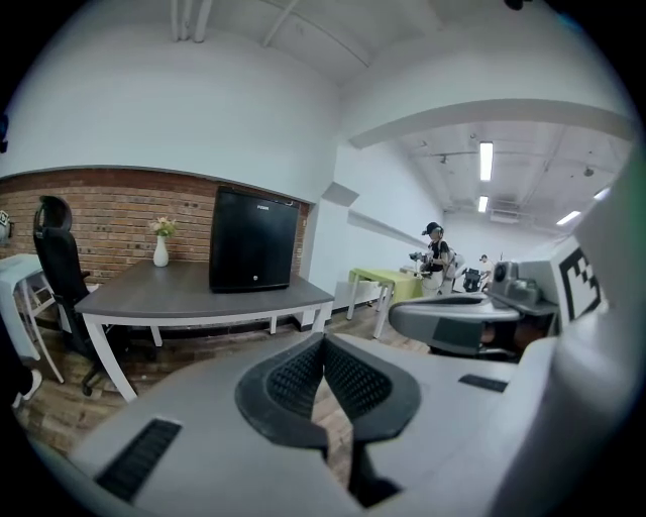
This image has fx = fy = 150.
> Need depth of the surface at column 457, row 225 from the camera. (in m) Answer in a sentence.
The distance from the camera to the surface at column 457, row 225 is 4.69 metres.
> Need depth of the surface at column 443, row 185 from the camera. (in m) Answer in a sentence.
The distance from the camera to the surface at column 443, row 185 is 3.45 metres.
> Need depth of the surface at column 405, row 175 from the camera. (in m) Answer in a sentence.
The distance from the camera to the surface at column 405, row 175 is 2.71 metres.
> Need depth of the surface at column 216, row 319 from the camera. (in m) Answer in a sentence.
The distance from the camera to the surface at column 216, row 319 is 0.51 metres.
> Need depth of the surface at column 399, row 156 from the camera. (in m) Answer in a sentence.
The distance from the camera to the surface at column 399, row 156 is 2.48 metres.
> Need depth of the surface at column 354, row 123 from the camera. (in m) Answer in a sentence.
The distance from the camera to the surface at column 354, row 123 is 1.30 metres.
